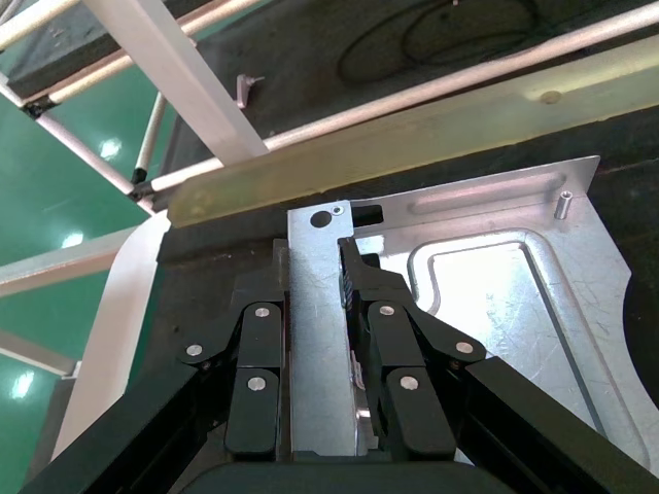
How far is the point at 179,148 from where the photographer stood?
3.701 ft

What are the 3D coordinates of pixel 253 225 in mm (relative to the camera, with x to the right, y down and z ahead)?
(-44, -12, 256)

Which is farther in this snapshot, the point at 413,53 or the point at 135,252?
the point at 413,53

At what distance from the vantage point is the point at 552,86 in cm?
22.7

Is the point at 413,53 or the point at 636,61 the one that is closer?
the point at 636,61

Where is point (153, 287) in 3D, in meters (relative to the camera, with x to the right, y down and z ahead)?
(-0.109, 0.025, 0.268)

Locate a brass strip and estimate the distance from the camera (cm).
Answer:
[471,124], 23.4 cm

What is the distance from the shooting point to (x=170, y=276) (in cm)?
26.7

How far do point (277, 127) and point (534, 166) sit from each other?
84.4 centimetres

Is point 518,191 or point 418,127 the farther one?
point 418,127

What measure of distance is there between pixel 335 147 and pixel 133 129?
4.121ft

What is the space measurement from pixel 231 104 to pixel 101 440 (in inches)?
11.90

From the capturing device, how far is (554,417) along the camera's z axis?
0.09m

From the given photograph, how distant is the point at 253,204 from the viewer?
26.4 centimetres

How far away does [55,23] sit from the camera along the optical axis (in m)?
0.79

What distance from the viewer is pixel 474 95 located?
9.58 inches

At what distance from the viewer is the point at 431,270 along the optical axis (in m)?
0.20

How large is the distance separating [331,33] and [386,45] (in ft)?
0.60

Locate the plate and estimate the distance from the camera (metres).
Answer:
(511, 308), 0.181 metres
